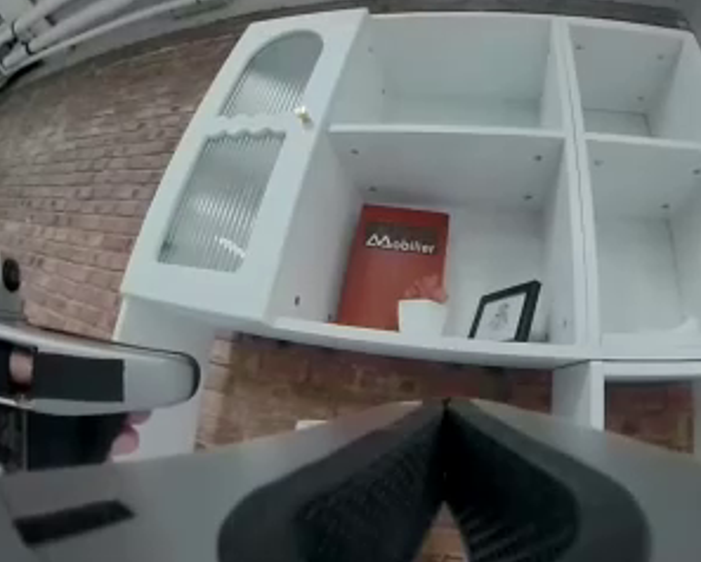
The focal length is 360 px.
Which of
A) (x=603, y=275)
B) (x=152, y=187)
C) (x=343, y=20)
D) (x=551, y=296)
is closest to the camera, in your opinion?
(x=551, y=296)

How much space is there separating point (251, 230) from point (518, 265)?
48.3 cm

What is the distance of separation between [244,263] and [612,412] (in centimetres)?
70.8

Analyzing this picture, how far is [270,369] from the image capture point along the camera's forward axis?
828 millimetres

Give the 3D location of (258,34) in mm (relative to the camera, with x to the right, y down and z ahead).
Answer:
(-241, -552, 724)

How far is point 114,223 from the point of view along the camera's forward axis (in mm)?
1182

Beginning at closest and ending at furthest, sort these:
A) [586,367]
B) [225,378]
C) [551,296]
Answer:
[586,367], [551,296], [225,378]

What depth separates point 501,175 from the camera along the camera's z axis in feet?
1.878

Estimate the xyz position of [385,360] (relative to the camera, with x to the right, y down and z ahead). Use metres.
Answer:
(0.070, 0.165, 0.748)

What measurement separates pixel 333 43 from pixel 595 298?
2.147 feet

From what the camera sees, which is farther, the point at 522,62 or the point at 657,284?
the point at 522,62

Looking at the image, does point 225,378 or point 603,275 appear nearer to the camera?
point 603,275

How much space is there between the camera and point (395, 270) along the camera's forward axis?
0.642 metres

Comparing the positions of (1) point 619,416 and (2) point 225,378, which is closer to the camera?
(1) point 619,416

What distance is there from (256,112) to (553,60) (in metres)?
0.584

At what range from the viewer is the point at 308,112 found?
0.559 meters

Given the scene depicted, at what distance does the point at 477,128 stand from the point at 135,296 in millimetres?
610

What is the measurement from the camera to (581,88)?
62.8 cm

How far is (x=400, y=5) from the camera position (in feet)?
3.690

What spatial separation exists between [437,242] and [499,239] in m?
0.137

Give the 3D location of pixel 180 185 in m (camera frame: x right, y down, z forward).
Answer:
(-0.307, -0.160, 0.622)

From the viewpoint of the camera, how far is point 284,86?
0.630 meters

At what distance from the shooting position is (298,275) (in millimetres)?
550
